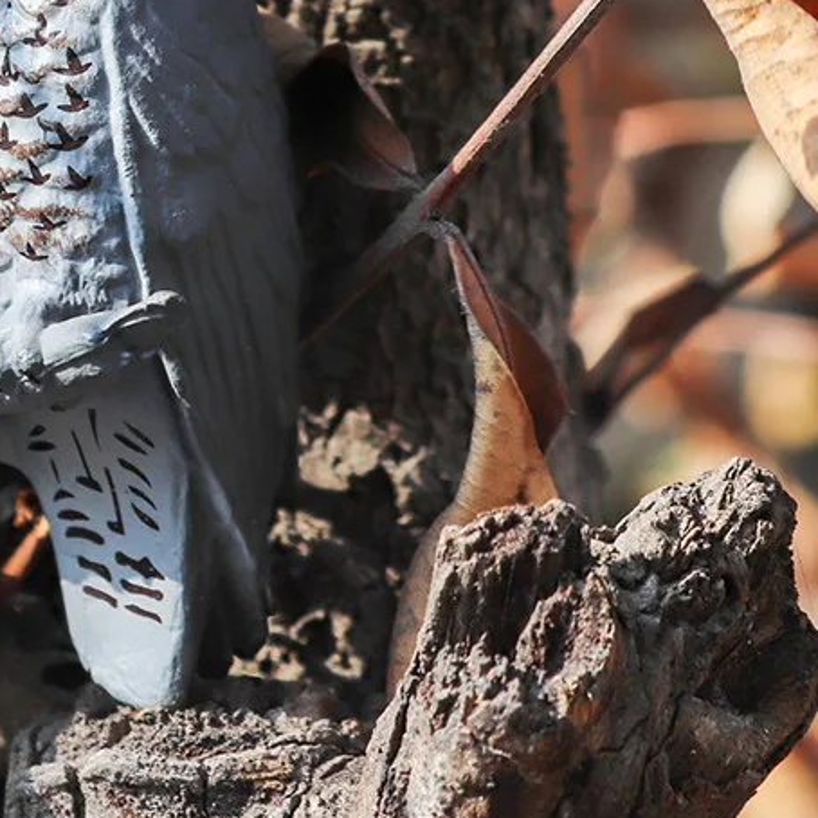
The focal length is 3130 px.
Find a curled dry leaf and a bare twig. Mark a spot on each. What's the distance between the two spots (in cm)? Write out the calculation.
Curled dry leaf: at (496, 435), depth ≈ 55.3 cm
Bare twig: at (490, 127), depth ≈ 55.2 cm
Offset in the image plane ≈ 5.4 cm
Depth offset = 55.3 - 55.2 = 0.1 cm
Total distance = sqrt(offset in the image plane^2 + depth offset^2) = sqrt(5.4^2 + 0.1^2) = 5.4 cm
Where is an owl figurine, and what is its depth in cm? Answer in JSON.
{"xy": [51, 235], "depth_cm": 54.3}
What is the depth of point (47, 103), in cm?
54.5
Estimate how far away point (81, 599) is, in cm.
56.8
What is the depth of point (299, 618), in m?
0.622
